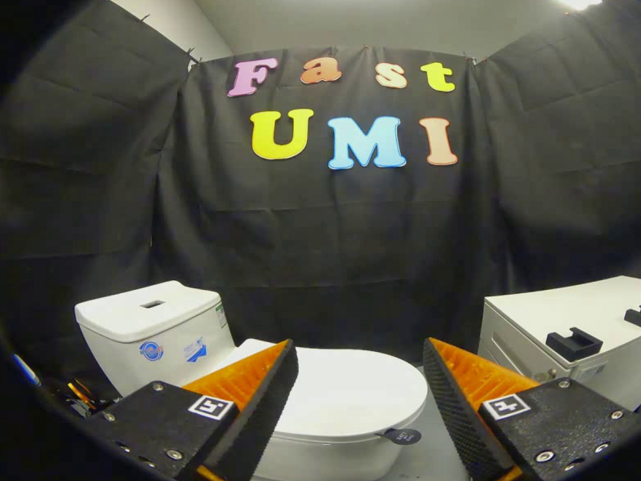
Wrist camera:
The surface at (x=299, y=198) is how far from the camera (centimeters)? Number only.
116
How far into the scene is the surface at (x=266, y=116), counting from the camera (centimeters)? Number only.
115
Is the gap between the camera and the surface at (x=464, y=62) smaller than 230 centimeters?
yes
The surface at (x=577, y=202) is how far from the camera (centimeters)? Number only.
63
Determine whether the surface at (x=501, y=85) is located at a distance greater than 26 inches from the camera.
yes
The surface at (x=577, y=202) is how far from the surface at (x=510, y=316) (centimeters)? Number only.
70
